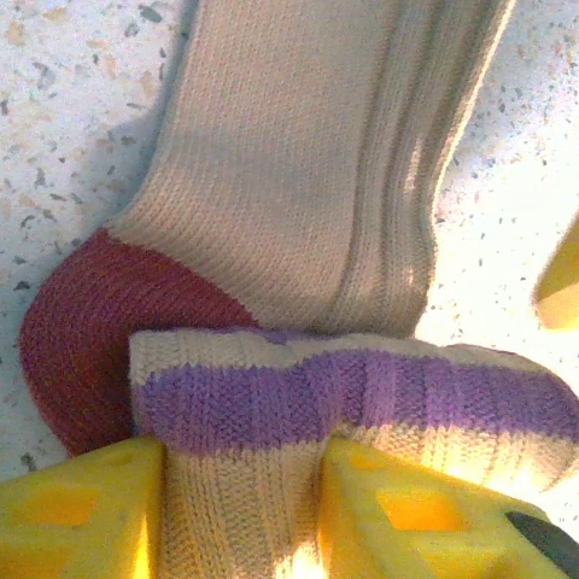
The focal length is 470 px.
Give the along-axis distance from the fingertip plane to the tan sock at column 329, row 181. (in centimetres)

4 centimetres.

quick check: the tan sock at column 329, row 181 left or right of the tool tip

Right.

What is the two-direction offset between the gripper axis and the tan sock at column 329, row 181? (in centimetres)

2 centimetres to the right, 5 centimetres up.

